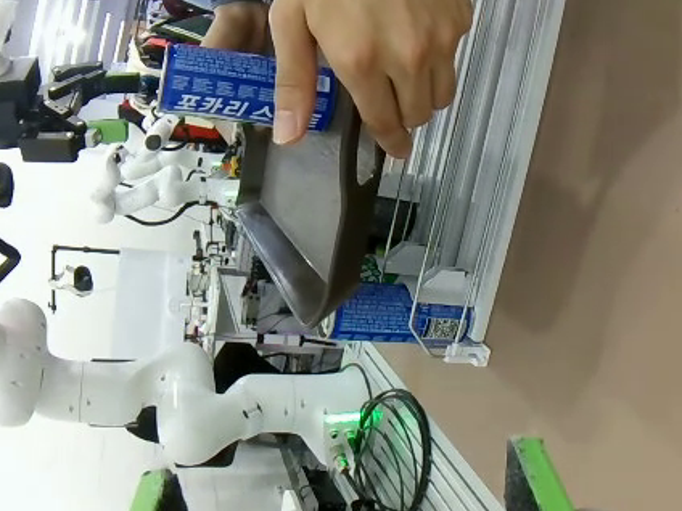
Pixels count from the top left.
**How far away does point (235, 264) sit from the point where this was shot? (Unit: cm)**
roughly 306.6 cm

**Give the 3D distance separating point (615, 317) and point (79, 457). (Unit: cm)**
roughly 378.4 cm

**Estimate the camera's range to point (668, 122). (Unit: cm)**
roughly 33.1 cm

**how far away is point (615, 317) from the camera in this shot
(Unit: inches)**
roughly 14.2 in

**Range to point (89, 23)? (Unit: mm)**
roughly 5773 mm

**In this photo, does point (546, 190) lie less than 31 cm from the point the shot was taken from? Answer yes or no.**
no

